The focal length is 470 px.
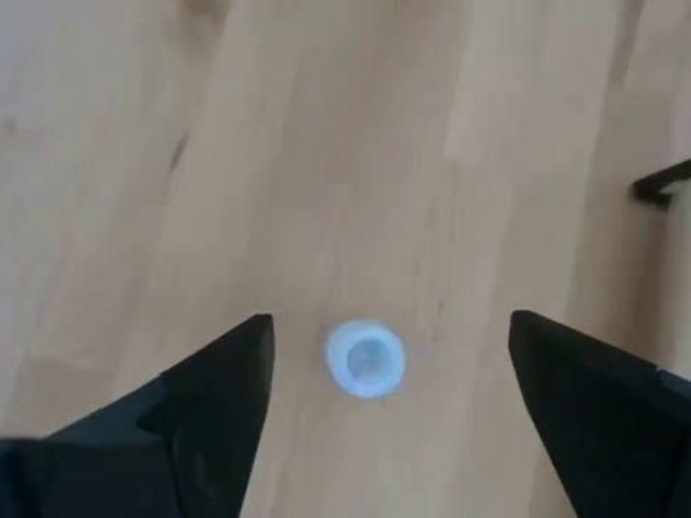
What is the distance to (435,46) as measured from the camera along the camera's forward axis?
28.5cm

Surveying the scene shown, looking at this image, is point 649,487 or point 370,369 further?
point 370,369

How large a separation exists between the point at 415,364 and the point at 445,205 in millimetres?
94

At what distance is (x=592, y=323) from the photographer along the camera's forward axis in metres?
0.275

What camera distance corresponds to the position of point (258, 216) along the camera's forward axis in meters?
0.263

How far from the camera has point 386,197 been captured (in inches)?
10.68

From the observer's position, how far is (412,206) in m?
0.272

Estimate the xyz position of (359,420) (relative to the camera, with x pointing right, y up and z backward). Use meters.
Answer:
(0.008, -0.088, -0.256)

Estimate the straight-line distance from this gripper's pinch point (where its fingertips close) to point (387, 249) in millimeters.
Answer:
161

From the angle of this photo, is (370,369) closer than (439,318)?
Yes

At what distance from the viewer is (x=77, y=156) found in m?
0.257

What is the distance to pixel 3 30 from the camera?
0.855 feet

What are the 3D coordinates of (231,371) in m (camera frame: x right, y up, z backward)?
(-0.018, -0.018, -0.076)

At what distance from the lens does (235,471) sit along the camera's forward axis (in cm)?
8.0

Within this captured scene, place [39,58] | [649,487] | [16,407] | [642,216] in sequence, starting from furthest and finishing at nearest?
[642,216]
[39,58]
[16,407]
[649,487]

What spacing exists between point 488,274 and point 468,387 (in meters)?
0.066

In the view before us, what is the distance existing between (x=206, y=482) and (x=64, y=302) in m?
0.222

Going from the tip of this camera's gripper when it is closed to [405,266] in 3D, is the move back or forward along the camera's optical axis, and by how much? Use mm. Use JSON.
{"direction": "forward", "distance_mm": 159}

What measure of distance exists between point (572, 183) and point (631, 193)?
3.9 cm

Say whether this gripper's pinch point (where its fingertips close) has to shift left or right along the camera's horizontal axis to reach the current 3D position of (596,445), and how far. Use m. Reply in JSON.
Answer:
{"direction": "right", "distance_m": 0.030}

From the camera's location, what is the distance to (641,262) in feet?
0.926

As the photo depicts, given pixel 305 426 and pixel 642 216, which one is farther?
pixel 642 216

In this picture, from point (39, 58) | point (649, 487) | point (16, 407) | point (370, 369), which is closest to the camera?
point (649, 487)

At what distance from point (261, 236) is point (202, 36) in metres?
0.124

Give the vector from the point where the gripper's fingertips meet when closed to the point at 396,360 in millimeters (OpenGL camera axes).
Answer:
(10, -27, -93)

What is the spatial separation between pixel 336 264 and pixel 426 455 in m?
0.117

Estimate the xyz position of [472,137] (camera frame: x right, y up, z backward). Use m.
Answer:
(0.078, 0.074, -0.281)
